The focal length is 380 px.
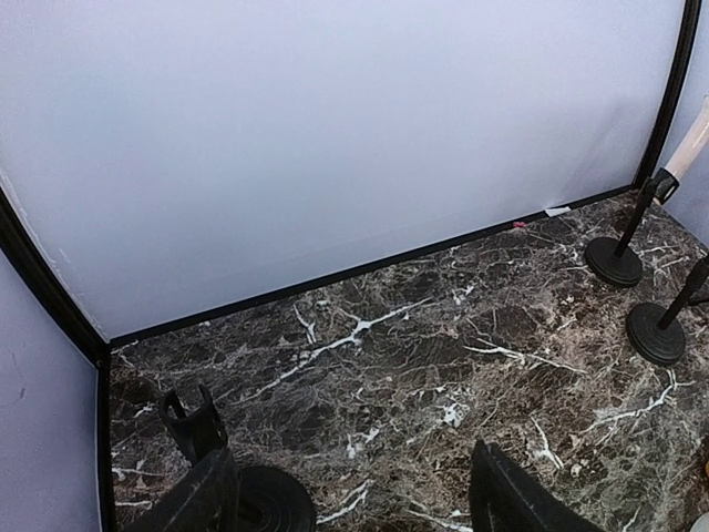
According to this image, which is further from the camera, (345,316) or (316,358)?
(345,316)

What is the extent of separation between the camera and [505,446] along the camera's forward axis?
35.5cm

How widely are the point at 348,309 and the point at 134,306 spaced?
30.4 centimetres

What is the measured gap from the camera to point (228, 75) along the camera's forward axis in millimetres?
344

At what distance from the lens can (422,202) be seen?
0.547 m

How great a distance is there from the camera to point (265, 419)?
15.64 inches

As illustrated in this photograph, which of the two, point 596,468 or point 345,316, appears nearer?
point 596,468

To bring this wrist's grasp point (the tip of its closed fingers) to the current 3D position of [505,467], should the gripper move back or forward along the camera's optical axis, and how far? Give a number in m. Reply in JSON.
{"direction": "back", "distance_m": 0.018}

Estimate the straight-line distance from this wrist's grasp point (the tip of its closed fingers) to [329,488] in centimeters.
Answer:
29.9

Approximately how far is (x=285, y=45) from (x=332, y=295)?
0.326 metres

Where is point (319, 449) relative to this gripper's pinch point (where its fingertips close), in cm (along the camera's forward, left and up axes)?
(27.8, 3.0, -13.7)

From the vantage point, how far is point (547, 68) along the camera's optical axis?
46.0 centimetres

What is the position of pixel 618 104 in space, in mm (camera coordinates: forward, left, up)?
(557, -528, 315)

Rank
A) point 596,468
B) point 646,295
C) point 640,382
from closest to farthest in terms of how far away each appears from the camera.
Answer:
1. point 596,468
2. point 640,382
3. point 646,295

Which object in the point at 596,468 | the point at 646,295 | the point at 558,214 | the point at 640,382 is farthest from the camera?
the point at 558,214

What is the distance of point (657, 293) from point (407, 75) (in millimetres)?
524

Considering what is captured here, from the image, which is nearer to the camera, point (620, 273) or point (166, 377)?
point (166, 377)

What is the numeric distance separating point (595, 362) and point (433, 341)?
224mm

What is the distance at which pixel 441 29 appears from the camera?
0.381m

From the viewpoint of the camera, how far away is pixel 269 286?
0.548 metres

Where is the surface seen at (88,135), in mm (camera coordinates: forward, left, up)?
(322, 272, 139)

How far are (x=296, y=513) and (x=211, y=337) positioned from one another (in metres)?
0.260

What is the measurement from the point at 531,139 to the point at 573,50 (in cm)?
16.7

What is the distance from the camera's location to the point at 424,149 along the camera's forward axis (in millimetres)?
489

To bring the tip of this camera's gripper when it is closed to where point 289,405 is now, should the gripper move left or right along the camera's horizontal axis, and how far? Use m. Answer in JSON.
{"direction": "left", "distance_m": 0.066}

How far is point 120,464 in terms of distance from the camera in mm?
350

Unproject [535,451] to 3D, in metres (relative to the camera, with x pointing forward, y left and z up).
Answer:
(0.345, -0.206, -0.199)
